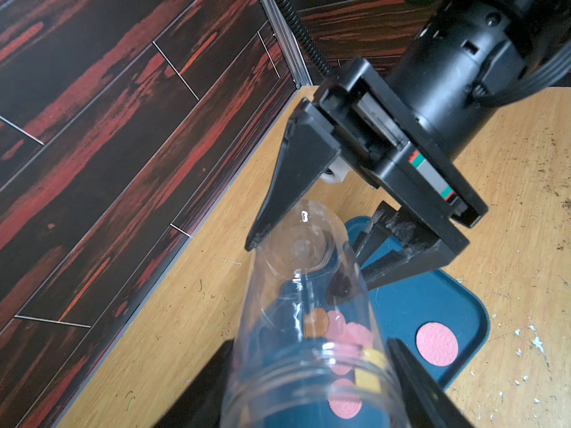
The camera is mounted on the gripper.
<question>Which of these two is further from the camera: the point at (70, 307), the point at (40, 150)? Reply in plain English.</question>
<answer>Between the point at (70, 307) and the point at (40, 150), the greater distance from the camera belongs to the point at (70, 307).</answer>
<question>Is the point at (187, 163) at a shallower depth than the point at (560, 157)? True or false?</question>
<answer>False</answer>
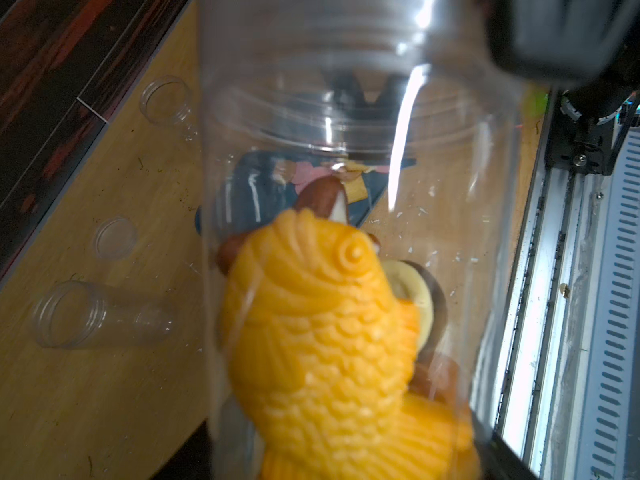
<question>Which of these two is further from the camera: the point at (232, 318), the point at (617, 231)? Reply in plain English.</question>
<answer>Between the point at (232, 318) and the point at (617, 231), the greater distance from the camera belongs to the point at (617, 231).</answer>
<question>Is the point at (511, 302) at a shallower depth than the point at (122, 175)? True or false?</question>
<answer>True</answer>
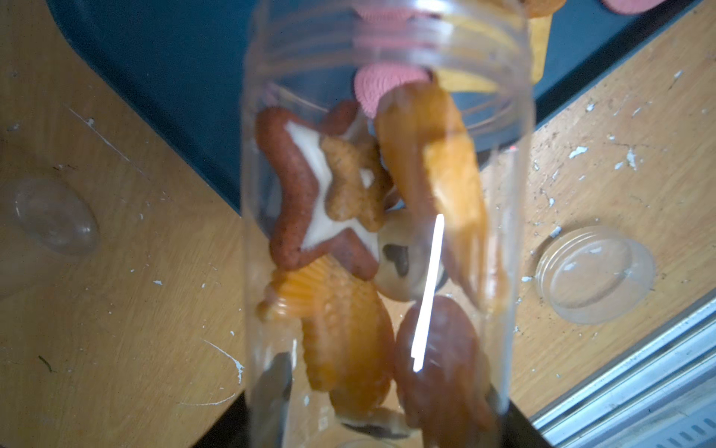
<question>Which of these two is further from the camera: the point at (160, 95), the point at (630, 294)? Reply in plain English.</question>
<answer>Between the point at (160, 95) and the point at (630, 294), the greater distance from the camera belongs to the point at (630, 294).</answer>
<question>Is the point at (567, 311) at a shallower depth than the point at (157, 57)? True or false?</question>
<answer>False</answer>
